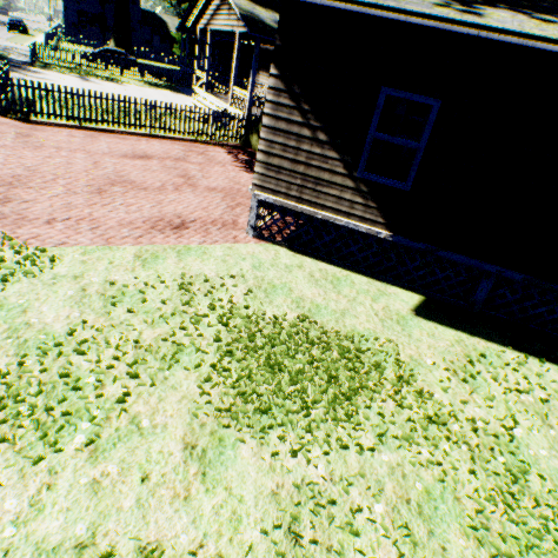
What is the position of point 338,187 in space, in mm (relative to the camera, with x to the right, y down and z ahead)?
(1192, -1815, 7391)

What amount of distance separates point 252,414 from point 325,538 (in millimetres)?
1429

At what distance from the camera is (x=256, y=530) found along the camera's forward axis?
3.33 m

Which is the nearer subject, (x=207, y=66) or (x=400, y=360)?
(x=400, y=360)

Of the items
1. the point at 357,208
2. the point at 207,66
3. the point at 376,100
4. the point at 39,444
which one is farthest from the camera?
the point at 207,66

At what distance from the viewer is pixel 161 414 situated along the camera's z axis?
13.6ft

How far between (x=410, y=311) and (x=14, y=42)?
46732 mm

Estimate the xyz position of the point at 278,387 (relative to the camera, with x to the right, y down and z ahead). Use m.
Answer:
(0.00, 1.36, 4.75)

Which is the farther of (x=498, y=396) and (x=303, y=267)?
(x=303, y=267)

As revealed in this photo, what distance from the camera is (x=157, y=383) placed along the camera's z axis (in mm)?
4506

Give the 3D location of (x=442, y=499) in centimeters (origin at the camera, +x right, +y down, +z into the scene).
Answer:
(169, 227, 388)

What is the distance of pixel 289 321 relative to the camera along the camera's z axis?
595 centimetres

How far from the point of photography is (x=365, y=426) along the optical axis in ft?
14.7

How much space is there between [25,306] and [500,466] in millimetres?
6321

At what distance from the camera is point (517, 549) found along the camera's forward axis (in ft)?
11.7

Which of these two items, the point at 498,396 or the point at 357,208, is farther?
the point at 357,208

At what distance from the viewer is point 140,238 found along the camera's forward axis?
7496 mm

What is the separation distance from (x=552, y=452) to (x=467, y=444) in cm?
119

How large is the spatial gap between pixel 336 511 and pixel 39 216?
735 cm

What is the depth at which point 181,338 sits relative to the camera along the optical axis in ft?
17.2

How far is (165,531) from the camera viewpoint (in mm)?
3201

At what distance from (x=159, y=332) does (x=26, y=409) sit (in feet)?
5.67

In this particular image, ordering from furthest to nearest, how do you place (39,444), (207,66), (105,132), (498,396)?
(207,66) → (105,132) → (498,396) → (39,444)
